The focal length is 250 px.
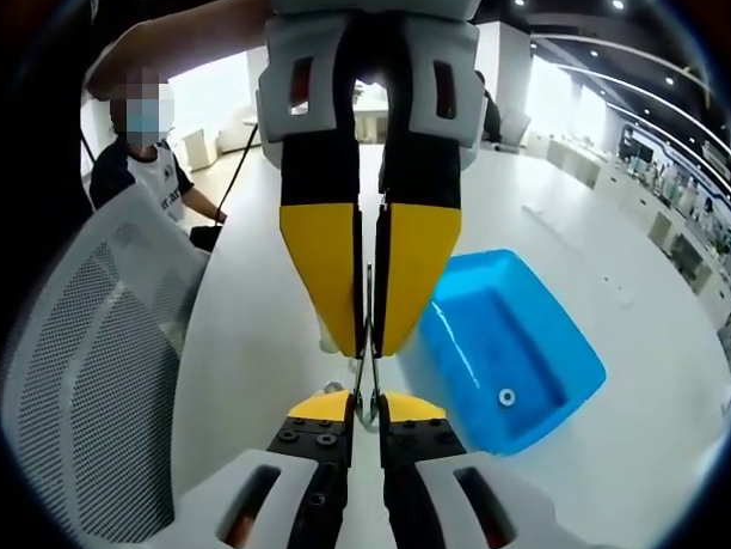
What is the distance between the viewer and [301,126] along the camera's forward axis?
6.4 centimetres

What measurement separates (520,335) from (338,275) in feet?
0.73

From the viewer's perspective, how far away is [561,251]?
12.74 inches

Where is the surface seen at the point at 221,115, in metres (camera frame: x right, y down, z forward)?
(-2.415, -2.672, 3.106)

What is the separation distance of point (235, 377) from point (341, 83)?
8.59 inches

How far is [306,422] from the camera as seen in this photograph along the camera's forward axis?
2.95 inches

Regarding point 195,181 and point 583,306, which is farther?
point 195,181

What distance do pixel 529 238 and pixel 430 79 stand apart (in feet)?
1.23

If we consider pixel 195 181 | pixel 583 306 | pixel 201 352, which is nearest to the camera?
pixel 201 352

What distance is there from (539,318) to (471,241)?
16.5cm

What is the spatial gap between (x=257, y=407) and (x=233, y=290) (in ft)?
0.48

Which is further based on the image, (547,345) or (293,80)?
(547,345)

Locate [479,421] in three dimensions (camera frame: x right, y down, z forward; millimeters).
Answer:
(74, 95, 131)

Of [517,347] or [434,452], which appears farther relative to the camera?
[517,347]

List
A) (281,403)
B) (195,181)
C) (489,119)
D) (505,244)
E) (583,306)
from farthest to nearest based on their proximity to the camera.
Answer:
1. (195,181)
2. (489,119)
3. (505,244)
4. (583,306)
5. (281,403)

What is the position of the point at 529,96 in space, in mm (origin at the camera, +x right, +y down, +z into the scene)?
(2582, -2854, 2613)

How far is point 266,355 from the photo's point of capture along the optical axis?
0.20 meters

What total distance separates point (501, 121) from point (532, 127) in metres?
1.24

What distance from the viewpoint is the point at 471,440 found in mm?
142

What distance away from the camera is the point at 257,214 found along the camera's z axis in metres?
0.40

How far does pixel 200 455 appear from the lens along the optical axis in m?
0.13

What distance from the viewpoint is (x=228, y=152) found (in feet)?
12.09

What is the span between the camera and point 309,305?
24.8 centimetres
